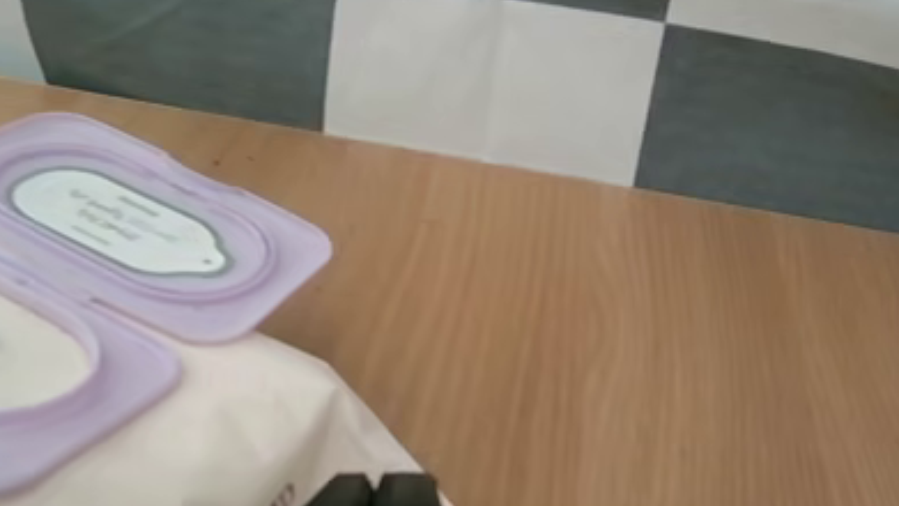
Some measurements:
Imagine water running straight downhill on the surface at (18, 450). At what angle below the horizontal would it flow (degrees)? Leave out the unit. 6
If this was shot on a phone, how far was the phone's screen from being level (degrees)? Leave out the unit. 55
